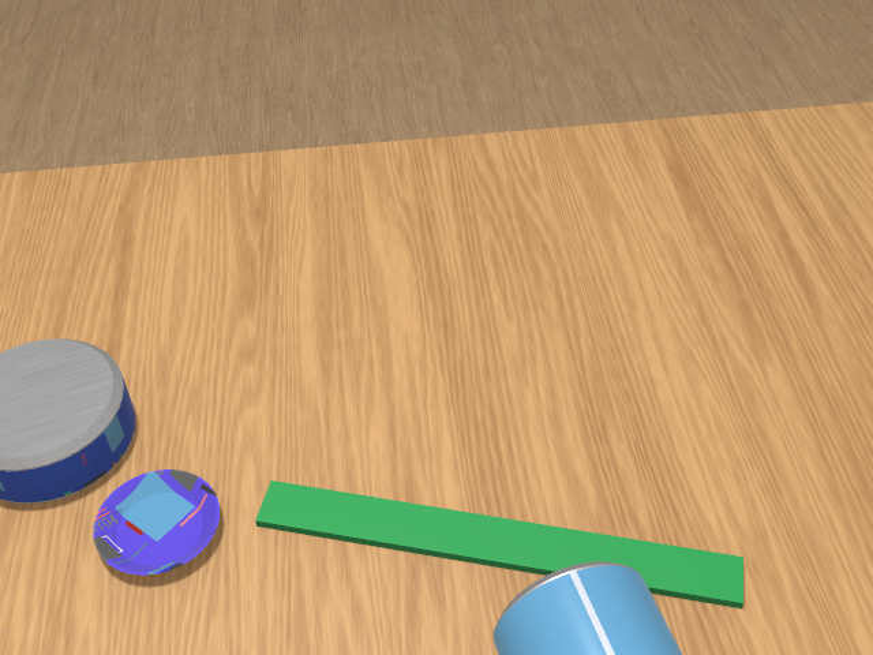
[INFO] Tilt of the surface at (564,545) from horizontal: 0 deg
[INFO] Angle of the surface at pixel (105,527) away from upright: 49 deg
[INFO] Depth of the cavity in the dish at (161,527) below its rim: 0.3 inches
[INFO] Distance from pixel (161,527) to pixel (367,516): 3.9 inches
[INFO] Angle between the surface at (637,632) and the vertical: 68 deg
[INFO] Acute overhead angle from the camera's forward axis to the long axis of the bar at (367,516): 77 deg
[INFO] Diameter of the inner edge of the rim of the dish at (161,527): 2.2 inches
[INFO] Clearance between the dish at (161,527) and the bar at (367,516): 0.7 inches
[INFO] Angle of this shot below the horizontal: 45 deg
